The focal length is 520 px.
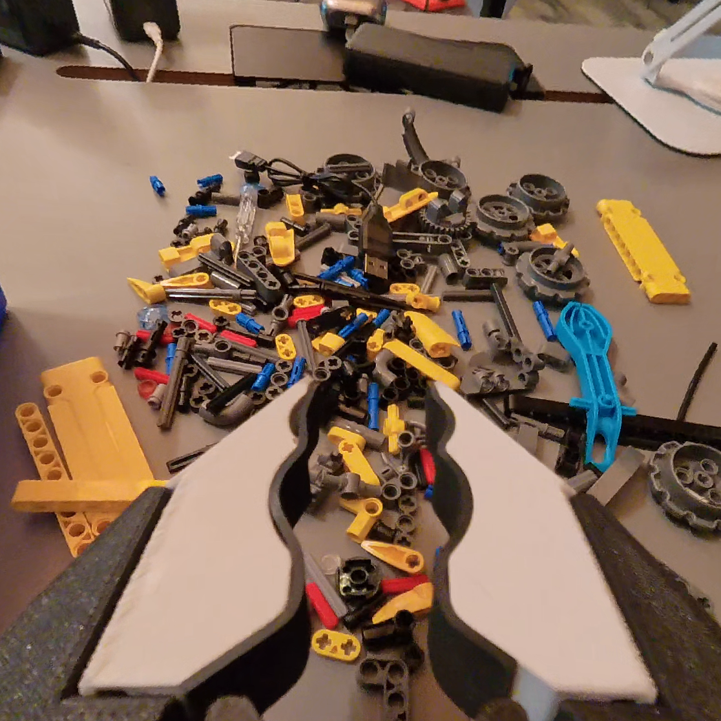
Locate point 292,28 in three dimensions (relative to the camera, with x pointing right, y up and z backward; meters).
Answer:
(-0.055, 0.277, -0.501)

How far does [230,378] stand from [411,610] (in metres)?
0.122

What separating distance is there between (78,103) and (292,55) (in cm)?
17.5

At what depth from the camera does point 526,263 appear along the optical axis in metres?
0.286

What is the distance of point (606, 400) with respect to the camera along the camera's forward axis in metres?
0.216

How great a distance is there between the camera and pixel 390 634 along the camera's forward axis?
152 millimetres

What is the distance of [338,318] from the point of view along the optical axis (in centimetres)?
24.4

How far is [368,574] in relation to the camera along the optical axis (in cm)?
16.6

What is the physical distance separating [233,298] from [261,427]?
0.502 feet

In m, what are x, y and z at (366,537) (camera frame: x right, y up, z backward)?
(0.003, -0.066, -0.180)

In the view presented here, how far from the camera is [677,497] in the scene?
0.634ft

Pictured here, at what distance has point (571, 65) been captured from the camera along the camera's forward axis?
1.684 feet

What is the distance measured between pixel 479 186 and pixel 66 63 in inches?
11.91

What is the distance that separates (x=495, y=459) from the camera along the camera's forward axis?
9.9 centimetres
